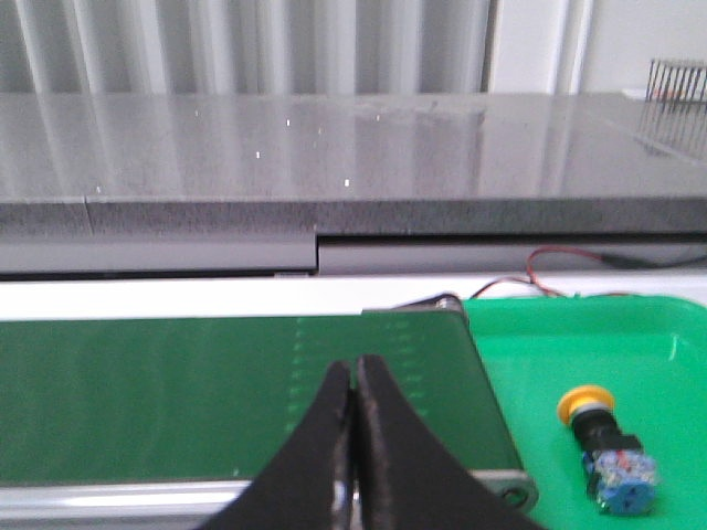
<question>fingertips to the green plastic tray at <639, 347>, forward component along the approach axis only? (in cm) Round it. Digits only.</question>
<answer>32</answer>
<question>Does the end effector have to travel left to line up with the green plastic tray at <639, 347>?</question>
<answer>no</answer>
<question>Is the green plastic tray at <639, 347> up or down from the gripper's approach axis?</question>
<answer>down</answer>
